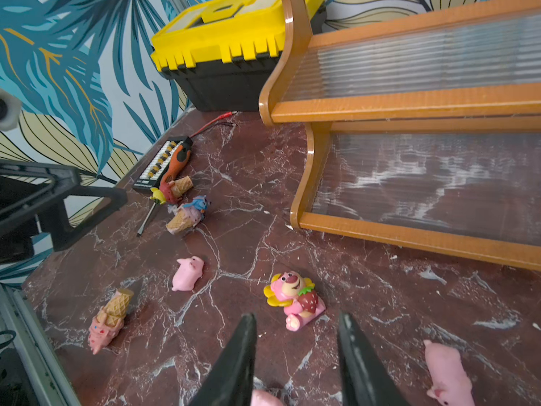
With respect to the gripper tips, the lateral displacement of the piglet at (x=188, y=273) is fifteen centimetres left.
